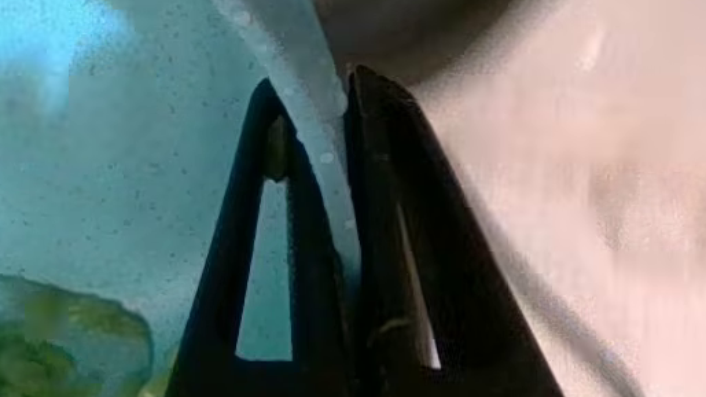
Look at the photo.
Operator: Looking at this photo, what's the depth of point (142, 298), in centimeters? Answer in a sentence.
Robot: Point (142, 298) lies at roughly 17.3 centimeters from the camera.
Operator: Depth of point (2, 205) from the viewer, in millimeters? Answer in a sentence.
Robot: Measured from the camera, point (2, 205) is 169 millimeters away.
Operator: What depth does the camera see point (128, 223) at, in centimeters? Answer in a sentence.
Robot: The range from the camera to point (128, 223) is 16.8 centimeters.
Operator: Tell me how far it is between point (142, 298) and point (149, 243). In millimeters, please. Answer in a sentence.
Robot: In the real scene, point (142, 298) and point (149, 243) are separated by 12 millimeters, point to point.
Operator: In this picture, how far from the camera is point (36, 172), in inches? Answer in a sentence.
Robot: In this image, the depth of point (36, 172) is roughly 6.5 inches.
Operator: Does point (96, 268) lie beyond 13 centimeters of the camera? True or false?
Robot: True
